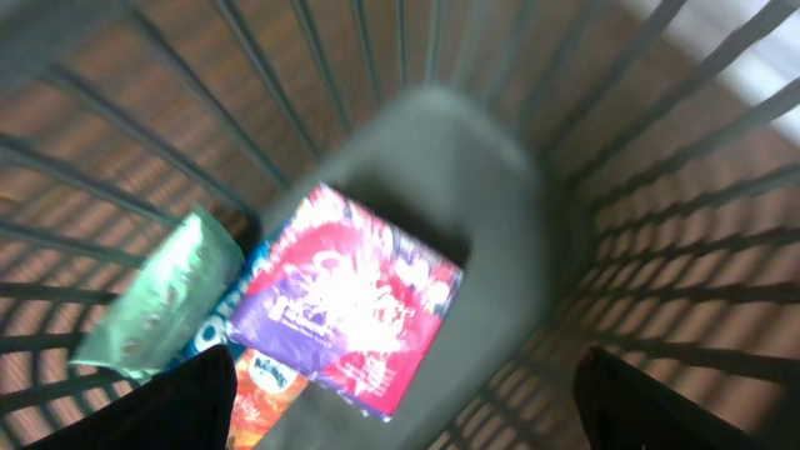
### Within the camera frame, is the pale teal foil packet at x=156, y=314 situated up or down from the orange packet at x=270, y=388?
up

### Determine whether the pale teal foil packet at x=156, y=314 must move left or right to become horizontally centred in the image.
right

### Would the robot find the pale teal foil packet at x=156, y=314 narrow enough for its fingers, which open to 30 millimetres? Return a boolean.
False

